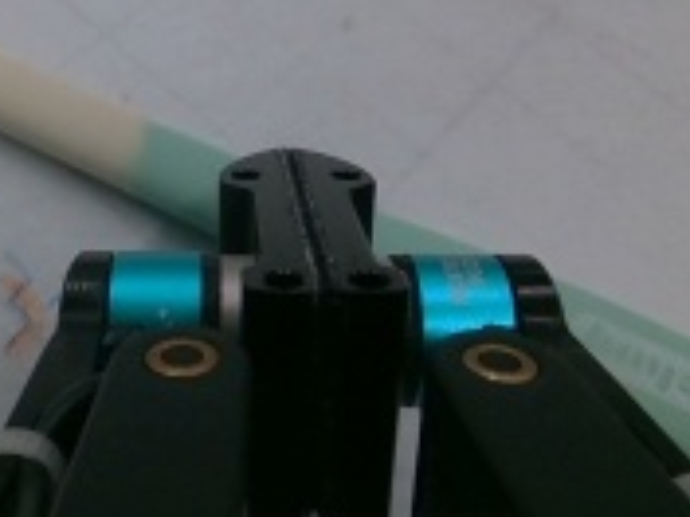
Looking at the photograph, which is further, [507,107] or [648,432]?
[507,107]

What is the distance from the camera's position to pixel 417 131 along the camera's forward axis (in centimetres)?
13.2

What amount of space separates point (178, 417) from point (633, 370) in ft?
0.193

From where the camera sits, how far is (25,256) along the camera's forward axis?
0.348 ft

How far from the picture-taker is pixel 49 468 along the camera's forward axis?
0.064m

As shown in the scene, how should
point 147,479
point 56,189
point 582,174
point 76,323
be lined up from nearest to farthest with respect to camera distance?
point 147,479 → point 76,323 → point 56,189 → point 582,174

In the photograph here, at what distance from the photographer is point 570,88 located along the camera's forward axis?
0.144 meters

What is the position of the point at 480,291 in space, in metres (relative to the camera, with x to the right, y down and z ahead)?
(0.012, 0.003, 0.084)

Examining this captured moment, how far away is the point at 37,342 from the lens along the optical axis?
10.2 cm

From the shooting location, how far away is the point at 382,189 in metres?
0.126

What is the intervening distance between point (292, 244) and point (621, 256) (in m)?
0.066

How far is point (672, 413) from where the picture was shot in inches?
3.98

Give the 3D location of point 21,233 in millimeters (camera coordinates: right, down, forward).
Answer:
(-43, -3, 107)

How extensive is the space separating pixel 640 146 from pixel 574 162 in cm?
1.3

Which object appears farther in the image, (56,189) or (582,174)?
(582,174)

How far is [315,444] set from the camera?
8.0cm

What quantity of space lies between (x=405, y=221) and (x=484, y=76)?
0.033 metres

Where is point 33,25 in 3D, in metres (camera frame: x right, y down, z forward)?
(-0.047, -0.035, 0.121)

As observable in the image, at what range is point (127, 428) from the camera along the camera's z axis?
61 mm

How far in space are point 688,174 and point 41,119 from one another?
10.0 cm

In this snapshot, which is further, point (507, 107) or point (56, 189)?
point (507, 107)

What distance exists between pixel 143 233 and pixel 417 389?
0.041m

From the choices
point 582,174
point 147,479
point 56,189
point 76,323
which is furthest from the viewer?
point 582,174
